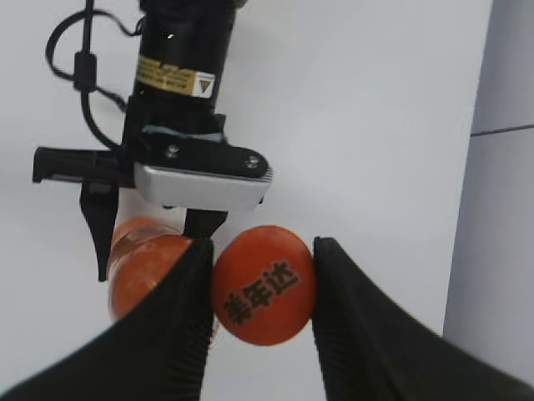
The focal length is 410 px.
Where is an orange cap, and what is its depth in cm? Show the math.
Pixel: (263, 285)
Edge pixels: (263, 225), (263, 345)
Apparent size = 345 - 225 = 120 px
True size: about 3.1 cm
Depth = focal length * true size / apparent size = 410 * 3.1 / 120 = 10.6 cm
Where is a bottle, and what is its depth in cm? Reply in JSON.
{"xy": [143, 267], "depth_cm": 20.0}
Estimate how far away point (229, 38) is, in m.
0.270
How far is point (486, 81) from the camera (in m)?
0.588
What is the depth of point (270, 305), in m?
0.106
